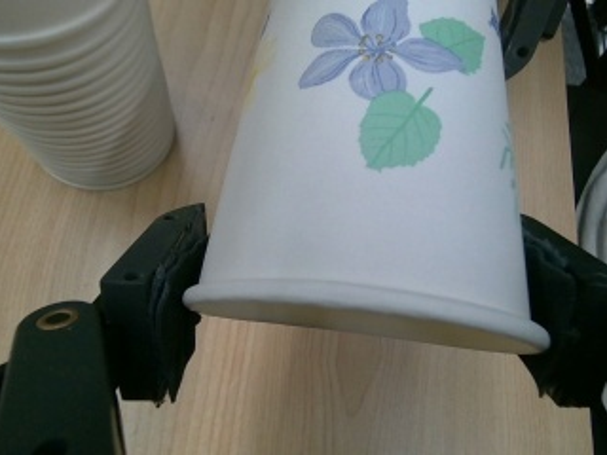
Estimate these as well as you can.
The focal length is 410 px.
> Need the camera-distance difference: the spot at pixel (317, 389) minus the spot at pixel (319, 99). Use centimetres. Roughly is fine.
12 cm behind.
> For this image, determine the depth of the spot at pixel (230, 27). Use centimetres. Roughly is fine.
Approximately 24 cm.
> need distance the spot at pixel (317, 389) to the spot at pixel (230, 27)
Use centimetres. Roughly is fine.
That's roughly 21 cm.
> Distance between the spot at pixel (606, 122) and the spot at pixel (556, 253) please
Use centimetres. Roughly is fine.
roughly 31 cm
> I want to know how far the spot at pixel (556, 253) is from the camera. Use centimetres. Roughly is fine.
Roughly 7 cm from the viewpoint.
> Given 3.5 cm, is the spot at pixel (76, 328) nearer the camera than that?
no
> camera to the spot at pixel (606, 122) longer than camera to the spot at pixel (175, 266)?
yes
